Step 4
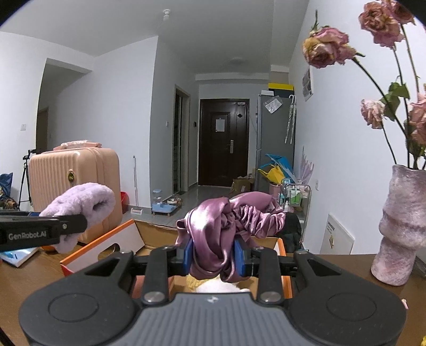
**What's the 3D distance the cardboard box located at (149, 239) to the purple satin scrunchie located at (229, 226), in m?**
0.35 m

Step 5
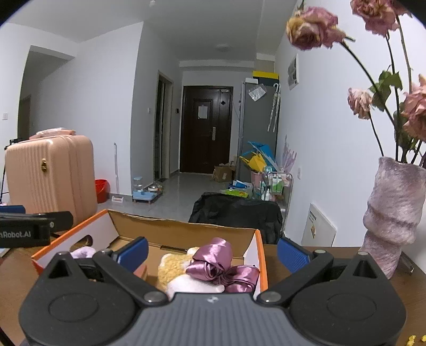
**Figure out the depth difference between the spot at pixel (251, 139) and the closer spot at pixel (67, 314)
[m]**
2.68 m

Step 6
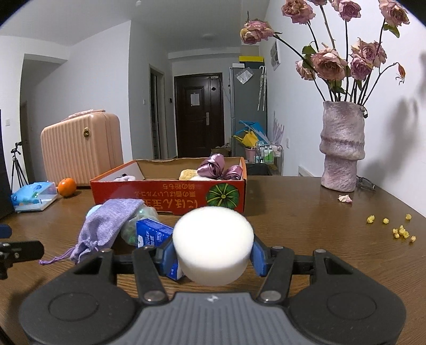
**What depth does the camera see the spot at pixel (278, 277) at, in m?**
0.07 m

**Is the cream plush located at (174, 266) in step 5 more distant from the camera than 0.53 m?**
no

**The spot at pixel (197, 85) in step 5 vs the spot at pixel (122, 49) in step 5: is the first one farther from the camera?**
yes

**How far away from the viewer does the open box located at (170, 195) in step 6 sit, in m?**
0.36 m

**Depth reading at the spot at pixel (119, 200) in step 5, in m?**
2.70 m

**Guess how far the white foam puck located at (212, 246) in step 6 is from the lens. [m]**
0.11 m

